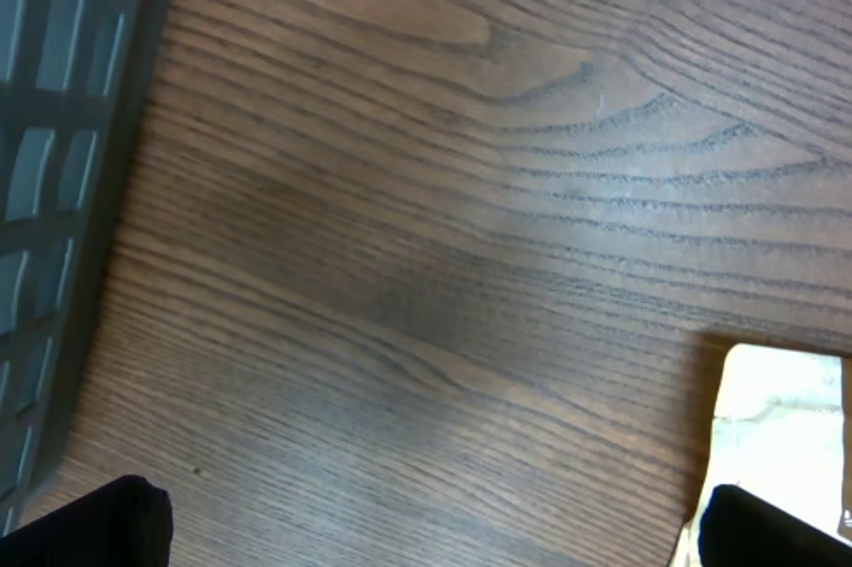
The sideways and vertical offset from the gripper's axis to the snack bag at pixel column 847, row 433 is 16.4 cm right and 6.6 cm down.
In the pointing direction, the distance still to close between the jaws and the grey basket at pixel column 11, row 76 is 7.2 cm.
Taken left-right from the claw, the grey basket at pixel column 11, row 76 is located 9.9 cm left.
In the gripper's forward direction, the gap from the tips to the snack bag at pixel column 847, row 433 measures 10.3 cm.
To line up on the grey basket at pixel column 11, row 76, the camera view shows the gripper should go up.
